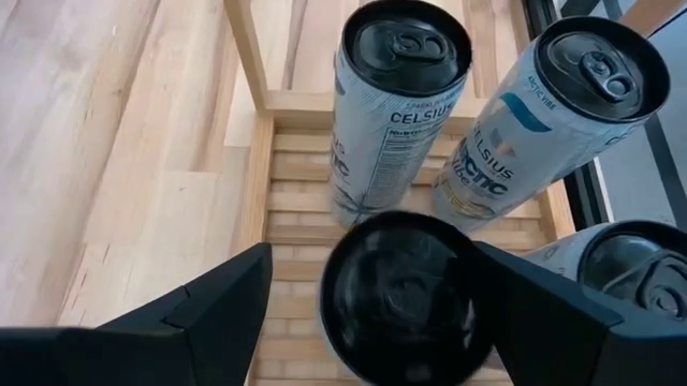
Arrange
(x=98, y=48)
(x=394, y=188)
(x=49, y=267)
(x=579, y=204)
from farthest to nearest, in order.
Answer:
(x=98, y=48)
(x=579, y=204)
(x=49, y=267)
(x=394, y=188)

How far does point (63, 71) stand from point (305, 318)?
315 millimetres

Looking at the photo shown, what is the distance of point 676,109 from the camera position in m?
1.319

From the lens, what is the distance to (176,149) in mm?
296

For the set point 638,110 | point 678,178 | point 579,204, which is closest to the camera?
point 638,110

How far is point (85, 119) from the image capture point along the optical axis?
30.3 centimetres

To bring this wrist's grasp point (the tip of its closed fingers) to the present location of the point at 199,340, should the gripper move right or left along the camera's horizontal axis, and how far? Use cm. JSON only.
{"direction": "left", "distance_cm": 3.6}

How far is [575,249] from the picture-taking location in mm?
120

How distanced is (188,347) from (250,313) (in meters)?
0.027

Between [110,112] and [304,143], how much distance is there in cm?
17.5

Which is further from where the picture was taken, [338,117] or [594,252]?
[338,117]

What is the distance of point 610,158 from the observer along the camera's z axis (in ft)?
4.043

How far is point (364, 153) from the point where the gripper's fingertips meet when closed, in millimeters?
76

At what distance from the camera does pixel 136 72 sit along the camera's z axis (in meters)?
0.323

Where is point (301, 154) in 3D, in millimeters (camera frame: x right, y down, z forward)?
(-33, -35, 299)

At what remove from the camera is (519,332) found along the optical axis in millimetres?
81

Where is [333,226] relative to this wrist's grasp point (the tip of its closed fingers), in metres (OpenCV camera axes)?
(-0.016, 0.006, 0.168)

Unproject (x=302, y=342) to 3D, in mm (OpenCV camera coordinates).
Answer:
(-27, 103, 244)

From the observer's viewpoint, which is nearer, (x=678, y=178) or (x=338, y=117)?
(x=338, y=117)

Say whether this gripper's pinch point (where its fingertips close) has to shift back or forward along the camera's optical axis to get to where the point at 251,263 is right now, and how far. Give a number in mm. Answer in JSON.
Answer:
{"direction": "back", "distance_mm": 21}

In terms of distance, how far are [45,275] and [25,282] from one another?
0.044 feet

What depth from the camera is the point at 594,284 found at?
0.114 metres

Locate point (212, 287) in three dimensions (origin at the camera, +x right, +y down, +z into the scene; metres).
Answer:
(-0.027, 0.020, 0.074)

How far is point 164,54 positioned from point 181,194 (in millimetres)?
149

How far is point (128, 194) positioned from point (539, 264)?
0.945 feet

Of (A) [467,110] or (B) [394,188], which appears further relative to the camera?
(A) [467,110]

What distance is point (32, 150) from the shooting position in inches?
11.40
